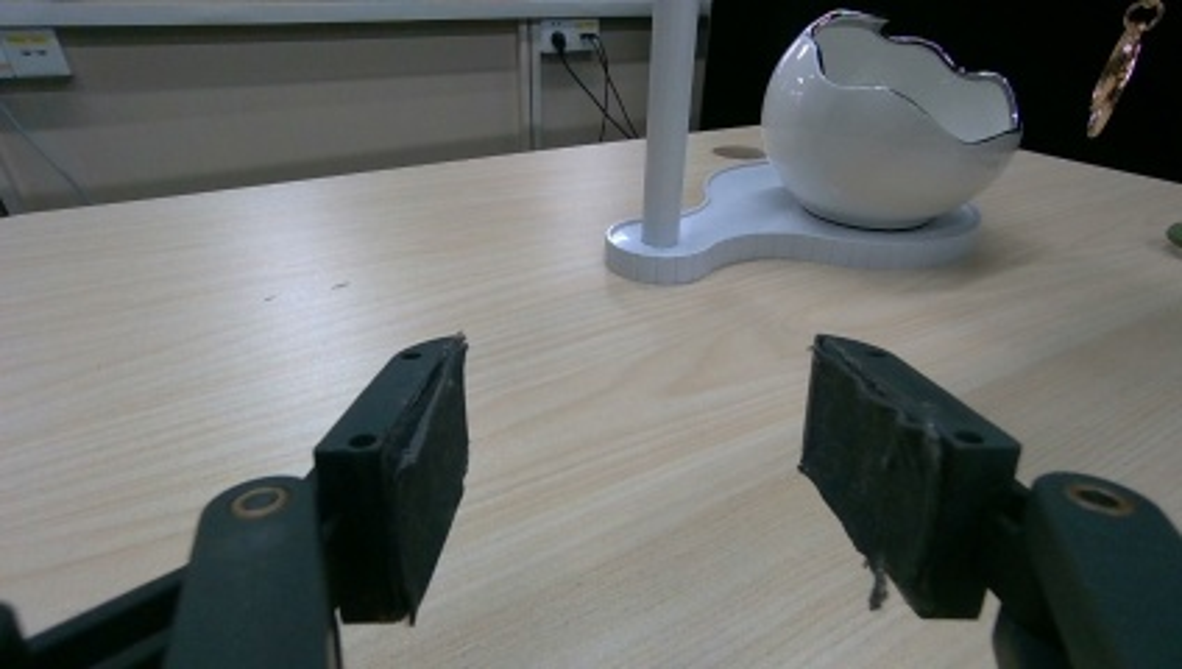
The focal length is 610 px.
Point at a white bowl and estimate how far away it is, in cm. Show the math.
Position in the image: (893, 129)
Endpoints: (773, 81), (987, 183)
Size in pixels = √((987 − 773)² + (183 − 81)²) = 237 px
Actual size ≈ 12.2 cm
Depth = focal length × actual size ÷ size in pixels = 610 × 12.2 ÷ 237 = 31.4 cm
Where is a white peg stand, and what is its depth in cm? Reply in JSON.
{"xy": [670, 246], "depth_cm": 31.4}
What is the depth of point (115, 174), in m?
1.19
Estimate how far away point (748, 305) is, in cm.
28.7
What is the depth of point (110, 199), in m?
1.21
